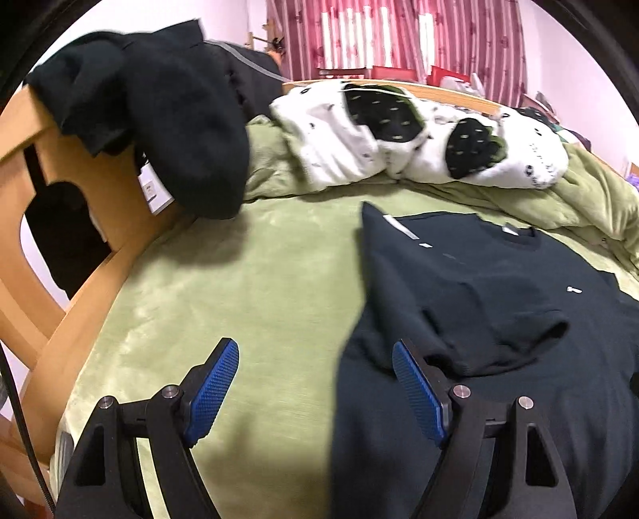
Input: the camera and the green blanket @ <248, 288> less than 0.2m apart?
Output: No
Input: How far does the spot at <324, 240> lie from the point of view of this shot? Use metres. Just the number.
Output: 0.383
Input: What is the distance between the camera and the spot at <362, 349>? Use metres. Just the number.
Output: 0.224
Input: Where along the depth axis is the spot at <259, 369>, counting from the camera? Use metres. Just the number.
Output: 0.230
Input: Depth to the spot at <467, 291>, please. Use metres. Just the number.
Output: 0.269
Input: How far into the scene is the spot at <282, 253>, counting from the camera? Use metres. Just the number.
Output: 0.365
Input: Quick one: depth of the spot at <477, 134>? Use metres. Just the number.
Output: 0.367
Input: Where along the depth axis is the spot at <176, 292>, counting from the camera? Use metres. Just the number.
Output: 0.313
